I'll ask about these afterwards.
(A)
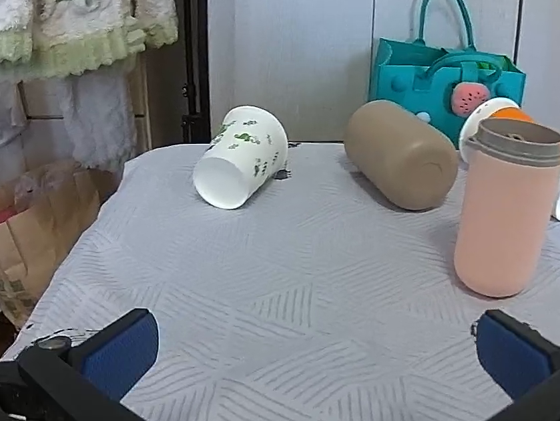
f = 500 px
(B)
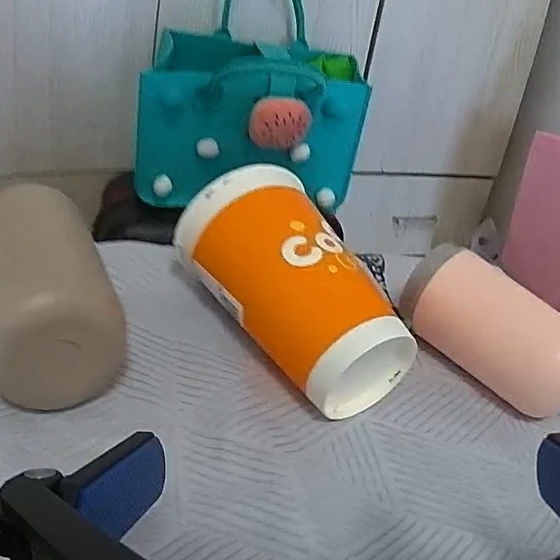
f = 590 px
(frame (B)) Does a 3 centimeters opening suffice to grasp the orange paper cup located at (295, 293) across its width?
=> No.
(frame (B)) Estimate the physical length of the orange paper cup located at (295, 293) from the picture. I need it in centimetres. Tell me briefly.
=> Probably 15.0 centimeters.
